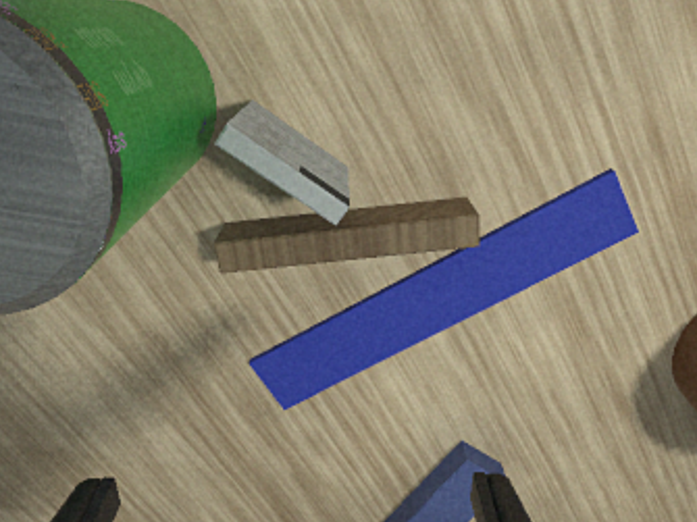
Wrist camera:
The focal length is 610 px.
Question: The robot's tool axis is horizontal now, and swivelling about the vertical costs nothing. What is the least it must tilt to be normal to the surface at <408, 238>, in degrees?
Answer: 90 degrees.

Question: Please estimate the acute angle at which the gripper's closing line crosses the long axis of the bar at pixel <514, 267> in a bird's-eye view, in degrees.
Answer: 30 degrees.

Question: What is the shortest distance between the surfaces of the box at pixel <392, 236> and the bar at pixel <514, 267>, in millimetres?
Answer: 7 millimetres.

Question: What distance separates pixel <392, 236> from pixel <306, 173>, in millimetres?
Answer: 49 millimetres.

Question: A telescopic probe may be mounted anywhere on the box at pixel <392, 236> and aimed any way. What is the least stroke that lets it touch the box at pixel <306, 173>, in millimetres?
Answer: 12 millimetres.

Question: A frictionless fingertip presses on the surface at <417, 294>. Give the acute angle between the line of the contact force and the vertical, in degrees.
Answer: 0 degrees.

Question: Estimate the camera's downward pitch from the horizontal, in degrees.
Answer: 69 degrees.

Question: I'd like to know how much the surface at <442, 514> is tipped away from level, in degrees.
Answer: 0 degrees.

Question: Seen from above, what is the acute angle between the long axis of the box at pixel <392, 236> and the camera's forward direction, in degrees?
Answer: 85 degrees.

